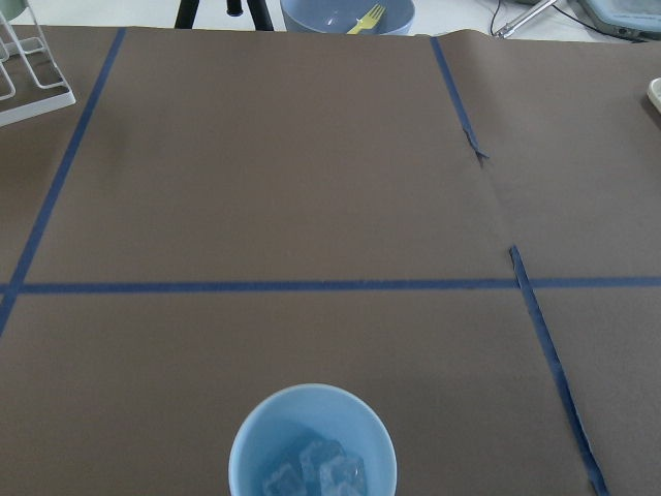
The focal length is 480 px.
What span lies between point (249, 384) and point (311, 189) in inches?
7.63

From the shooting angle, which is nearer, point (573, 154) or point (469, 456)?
point (469, 456)

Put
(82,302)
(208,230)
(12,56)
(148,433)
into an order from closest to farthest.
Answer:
(148,433), (82,302), (208,230), (12,56)

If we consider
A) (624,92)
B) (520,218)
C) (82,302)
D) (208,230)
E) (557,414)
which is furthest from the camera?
(624,92)

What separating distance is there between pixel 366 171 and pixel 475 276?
0.486ft

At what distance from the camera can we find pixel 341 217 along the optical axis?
1.407 feet

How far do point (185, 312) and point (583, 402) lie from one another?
0.960ft

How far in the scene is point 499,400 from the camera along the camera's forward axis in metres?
0.333

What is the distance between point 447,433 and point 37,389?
27.3 cm

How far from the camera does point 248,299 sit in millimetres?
371

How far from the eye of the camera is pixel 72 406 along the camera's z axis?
0.312m

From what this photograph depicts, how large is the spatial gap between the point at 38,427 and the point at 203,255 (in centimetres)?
16.2

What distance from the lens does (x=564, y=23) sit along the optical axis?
0.904 meters

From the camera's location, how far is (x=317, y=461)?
27.2 centimetres

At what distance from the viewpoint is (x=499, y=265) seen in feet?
1.334

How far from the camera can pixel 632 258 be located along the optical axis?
0.421 metres

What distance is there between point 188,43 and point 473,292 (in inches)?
17.83

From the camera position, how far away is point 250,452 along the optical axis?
0.809 feet

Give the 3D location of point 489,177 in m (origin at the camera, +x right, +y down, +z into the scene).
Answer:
(0.156, -0.073, 0.474)

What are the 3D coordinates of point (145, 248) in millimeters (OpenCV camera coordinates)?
(-152, -2, 393)

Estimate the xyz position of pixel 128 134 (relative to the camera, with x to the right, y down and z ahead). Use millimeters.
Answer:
(-201, -115, 477)

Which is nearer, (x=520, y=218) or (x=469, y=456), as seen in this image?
(x=469, y=456)
